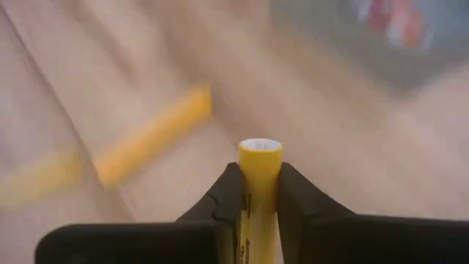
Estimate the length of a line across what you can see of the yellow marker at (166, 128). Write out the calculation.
Real size ~ 12.2 cm
Edges: (99, 176), (210, 98)
Size in the image = sqrt((210 - 99)**2 + (176 - 98)**2) = 136 px
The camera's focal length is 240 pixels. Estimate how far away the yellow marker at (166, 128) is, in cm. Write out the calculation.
Distance from the camera = focal length * real size / size in the image = 240 * 12.2 / 136 = 21.5 cm
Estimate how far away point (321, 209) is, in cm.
6.5
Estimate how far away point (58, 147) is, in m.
0.221
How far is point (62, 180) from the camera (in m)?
0.212
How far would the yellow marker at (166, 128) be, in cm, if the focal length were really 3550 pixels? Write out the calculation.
Distance from the camera = focal length * real size / size in the image = 3550 * 12.2 / 136 = 318.5 cm
